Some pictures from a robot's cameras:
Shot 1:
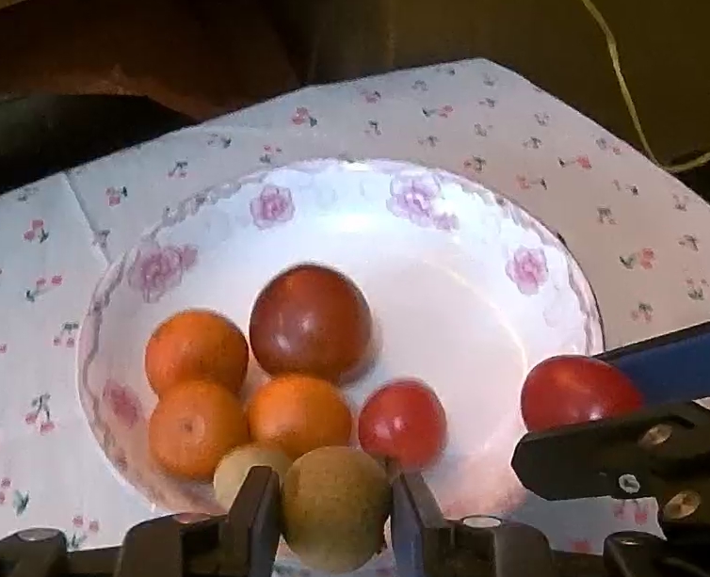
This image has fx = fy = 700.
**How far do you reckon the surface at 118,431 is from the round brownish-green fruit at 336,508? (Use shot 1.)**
~10.0 centimetres.

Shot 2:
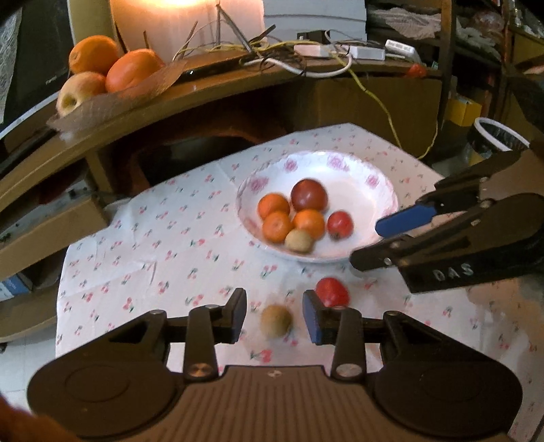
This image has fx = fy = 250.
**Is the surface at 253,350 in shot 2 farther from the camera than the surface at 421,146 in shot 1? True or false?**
False.

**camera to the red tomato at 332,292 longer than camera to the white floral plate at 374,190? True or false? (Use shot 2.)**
False.

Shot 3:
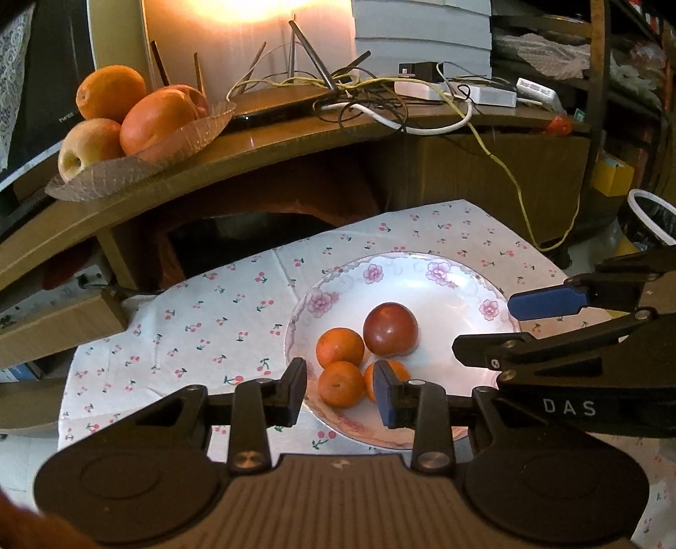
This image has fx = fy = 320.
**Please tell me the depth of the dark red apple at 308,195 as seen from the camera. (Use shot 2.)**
~26.4 centimetres.

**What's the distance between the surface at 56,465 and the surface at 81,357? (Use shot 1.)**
~4.3 centimetres.

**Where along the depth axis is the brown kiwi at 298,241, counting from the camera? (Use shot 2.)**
~23.1 centimetres.

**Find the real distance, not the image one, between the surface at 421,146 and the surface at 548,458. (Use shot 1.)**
~24.5 centimetres.

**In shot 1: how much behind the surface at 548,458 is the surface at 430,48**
~29.0 centimetres.

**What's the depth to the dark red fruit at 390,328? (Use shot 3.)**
~22.2 centimetres.

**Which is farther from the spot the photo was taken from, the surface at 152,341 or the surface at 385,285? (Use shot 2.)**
The surface at 385,285.

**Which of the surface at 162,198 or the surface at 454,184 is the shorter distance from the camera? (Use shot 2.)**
The surface at 454,184.

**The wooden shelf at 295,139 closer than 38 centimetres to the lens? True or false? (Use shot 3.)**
True.

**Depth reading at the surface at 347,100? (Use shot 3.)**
~38.1 centimetres.

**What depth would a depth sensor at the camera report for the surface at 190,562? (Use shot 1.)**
~9.9 centimetres.

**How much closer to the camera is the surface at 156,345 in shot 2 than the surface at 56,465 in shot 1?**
16.0 centimetres.

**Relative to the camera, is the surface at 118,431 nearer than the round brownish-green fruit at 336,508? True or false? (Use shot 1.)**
False.

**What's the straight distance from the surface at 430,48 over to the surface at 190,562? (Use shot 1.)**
~40.5 centimetres.

